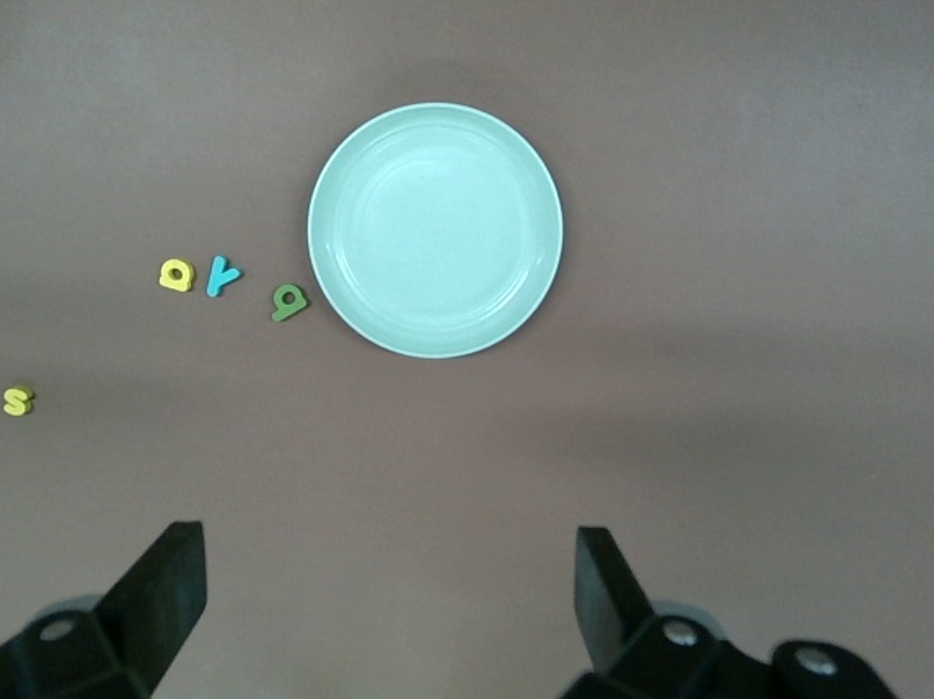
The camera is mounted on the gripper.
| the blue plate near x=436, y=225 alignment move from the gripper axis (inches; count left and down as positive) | (-0.5, -3.4) |
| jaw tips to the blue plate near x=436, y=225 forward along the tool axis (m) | 0.358 |
